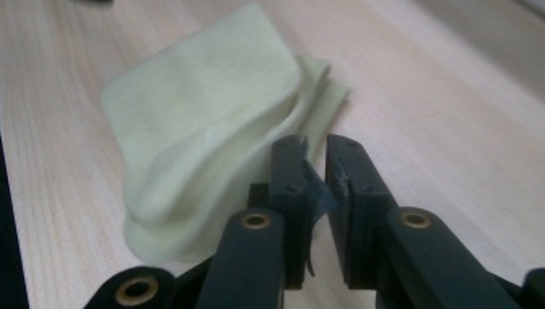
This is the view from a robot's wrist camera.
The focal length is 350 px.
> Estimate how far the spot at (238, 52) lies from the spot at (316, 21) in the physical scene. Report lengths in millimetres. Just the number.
61
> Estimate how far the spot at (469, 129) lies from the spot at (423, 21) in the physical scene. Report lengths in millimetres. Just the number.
58
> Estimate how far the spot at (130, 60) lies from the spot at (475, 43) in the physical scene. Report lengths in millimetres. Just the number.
170
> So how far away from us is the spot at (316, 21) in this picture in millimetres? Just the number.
174
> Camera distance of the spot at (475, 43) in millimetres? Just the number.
148
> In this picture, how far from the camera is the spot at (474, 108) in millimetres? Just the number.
136
